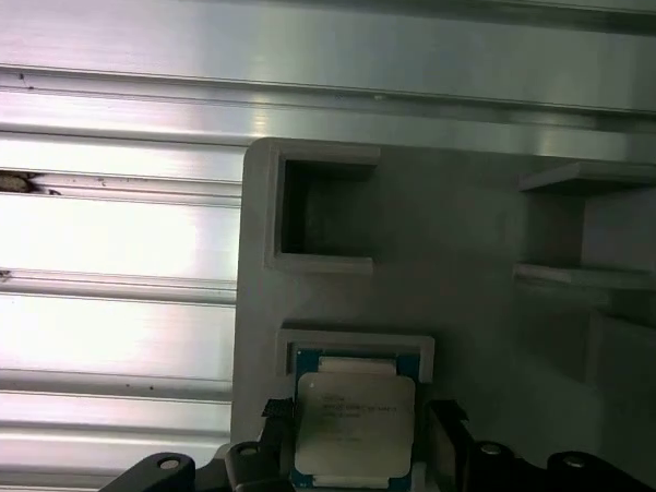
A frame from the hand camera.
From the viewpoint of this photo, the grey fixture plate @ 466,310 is 17 cm away.
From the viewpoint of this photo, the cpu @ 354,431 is 15 cm away.
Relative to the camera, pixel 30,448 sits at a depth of 18 cm.
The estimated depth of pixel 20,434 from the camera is 18 cm.
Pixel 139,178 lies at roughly 17 cm from the camera.
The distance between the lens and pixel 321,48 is 17 cm.
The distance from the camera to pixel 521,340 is 17 cm.
